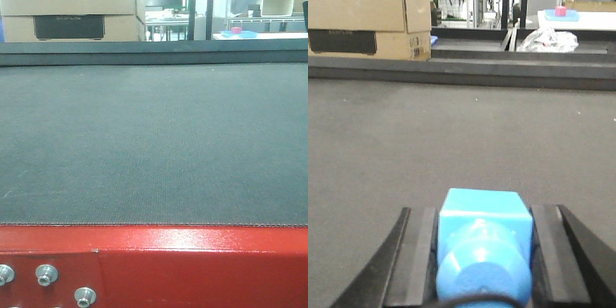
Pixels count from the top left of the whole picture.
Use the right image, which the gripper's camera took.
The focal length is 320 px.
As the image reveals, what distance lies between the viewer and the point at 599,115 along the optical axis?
2.796ft

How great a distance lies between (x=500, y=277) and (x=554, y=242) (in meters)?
0.020

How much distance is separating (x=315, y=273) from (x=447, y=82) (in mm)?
758

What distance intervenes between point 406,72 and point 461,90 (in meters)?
0.209

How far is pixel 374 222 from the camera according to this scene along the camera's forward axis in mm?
544

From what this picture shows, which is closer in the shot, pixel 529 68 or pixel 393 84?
pixel 529 68

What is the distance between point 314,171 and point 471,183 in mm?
325

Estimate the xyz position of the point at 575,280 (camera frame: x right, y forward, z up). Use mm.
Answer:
(29, 80, -32)

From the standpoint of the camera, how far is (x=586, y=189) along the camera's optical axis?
0.599m

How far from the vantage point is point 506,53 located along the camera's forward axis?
1216 millimetres

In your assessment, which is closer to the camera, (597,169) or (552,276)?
(552,276)

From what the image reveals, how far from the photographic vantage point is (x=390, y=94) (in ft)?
3.333

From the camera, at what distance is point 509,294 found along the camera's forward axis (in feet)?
0.279

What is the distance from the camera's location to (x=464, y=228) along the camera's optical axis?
0.331 ft

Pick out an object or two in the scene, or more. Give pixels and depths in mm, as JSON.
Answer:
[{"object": "dark grey conveyor belt", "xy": [468, 134], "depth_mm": 787}, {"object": "bright blue block", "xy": [483, 221], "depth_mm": 102}]

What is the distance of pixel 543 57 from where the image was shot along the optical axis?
119.1 cm

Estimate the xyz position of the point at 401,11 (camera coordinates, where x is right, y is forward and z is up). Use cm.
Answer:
(-19.2, 101.3, 45.2)

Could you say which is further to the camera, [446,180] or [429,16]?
[429,16]
